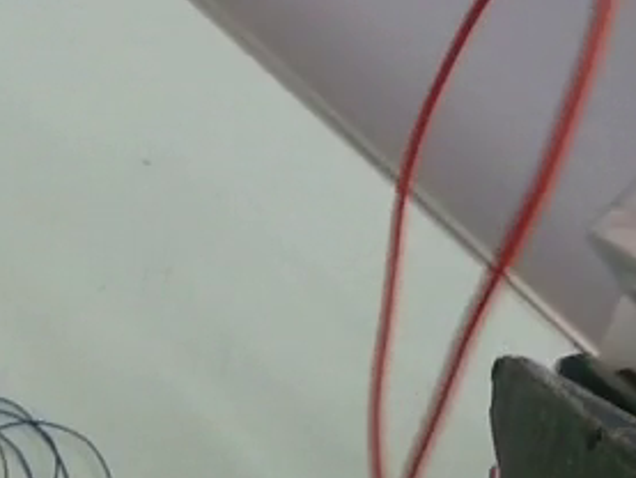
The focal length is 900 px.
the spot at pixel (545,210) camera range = 81.9 cm
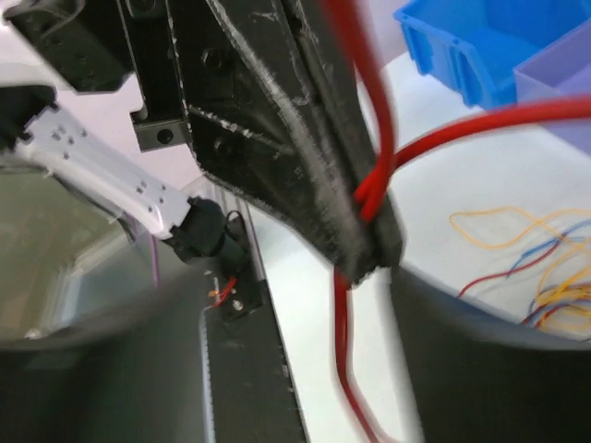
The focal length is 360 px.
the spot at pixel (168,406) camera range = 10.3 cm
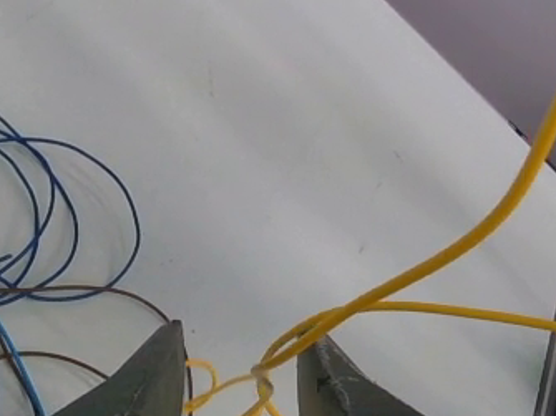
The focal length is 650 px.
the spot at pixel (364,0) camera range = 58.3 cm
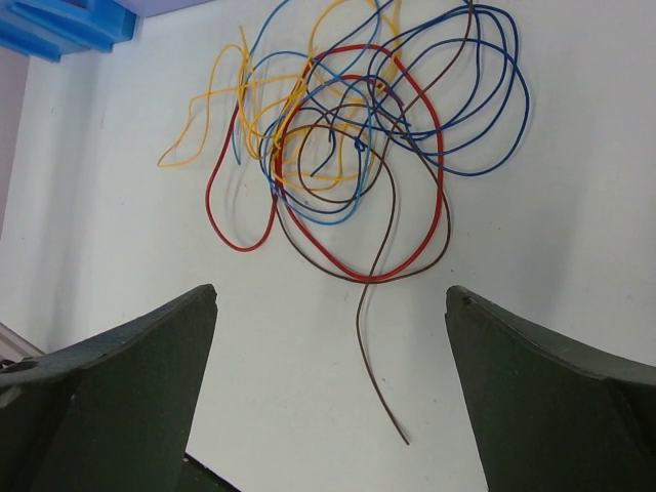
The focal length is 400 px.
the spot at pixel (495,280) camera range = 23.7 cm
